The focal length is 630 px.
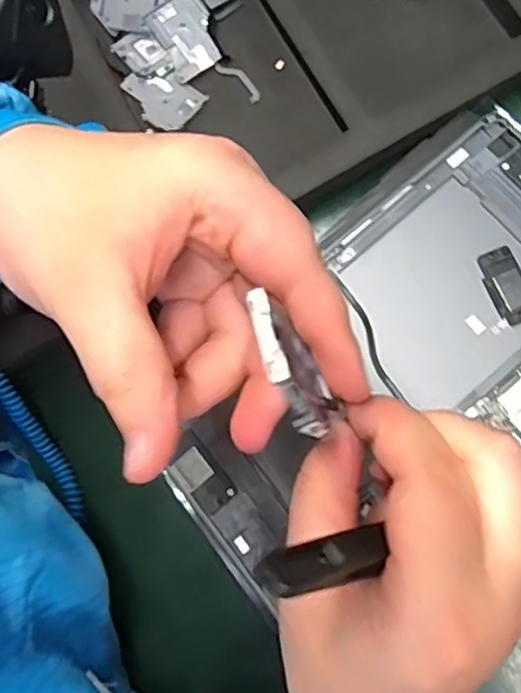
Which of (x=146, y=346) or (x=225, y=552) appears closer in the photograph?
(x=146, y=346)

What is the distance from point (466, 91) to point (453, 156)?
3.7 cm

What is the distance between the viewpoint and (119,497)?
0.365 metres

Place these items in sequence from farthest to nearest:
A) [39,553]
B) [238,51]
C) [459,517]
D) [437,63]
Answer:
[238,51]
[437,63]
[39,553]
[459,517]

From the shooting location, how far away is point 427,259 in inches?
12.84

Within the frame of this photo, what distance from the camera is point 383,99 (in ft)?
1.091

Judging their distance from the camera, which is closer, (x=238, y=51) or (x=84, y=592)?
(x=84, y=592)

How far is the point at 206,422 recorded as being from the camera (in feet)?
1.090

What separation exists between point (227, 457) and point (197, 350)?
14.2 centimetres

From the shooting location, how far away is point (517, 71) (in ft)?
1.055

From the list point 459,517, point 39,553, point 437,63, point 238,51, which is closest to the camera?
point 459,517

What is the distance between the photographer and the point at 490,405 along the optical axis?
0.312 meters

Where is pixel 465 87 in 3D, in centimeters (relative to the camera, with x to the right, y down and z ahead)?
(11.3, -14.2, 32.3)

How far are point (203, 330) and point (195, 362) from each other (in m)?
0.012

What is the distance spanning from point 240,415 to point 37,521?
13.7cm

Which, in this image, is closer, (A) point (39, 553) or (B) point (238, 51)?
(A) point (39, 553)

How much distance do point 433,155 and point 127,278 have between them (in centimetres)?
22.2

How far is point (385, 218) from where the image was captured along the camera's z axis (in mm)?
329

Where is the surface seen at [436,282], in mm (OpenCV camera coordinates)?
(93, -34, 325)

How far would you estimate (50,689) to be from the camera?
0.250 meters

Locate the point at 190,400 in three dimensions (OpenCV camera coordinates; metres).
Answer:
(-0.020, 0.015, 0.193)

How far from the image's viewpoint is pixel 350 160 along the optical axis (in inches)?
12.99

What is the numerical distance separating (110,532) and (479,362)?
21.5cm
